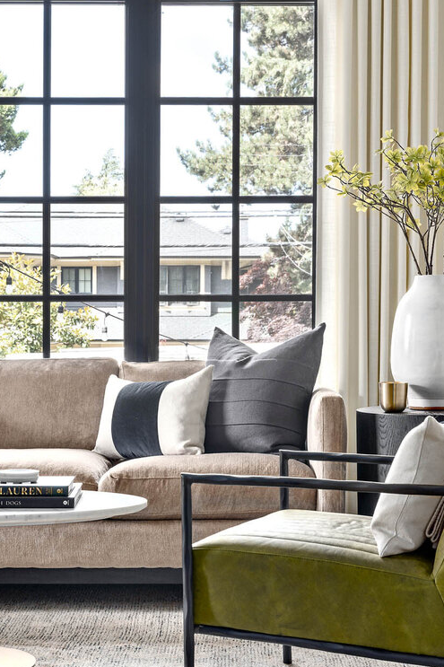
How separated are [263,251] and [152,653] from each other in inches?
83.6

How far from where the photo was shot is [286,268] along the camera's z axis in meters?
4.45

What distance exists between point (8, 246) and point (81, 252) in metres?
0.33

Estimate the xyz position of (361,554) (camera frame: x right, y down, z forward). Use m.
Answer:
(0.31, 0.49, 2.17)

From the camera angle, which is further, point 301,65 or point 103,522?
point 301,65

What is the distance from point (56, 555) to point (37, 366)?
99 centimetres

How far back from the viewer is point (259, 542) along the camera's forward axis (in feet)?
7.38

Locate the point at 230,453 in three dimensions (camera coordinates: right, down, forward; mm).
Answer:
(33, 439, 3605)

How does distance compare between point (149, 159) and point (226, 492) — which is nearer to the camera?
point (226, 492)

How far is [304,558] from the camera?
217 centimetres

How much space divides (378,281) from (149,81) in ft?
4.45

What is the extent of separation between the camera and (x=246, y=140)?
4.45m

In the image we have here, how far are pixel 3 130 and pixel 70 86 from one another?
36 centimetres

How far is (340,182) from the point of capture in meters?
4.04

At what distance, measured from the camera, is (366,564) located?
2129 millimetres

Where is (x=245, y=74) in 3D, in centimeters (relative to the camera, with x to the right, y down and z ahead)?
(10, -115, 444)

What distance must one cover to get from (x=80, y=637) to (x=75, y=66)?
8.49 feet

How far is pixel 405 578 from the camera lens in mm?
2096

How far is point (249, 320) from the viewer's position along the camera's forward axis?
4.45m

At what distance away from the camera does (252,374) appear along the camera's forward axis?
381cm

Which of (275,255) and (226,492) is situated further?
(275,255)
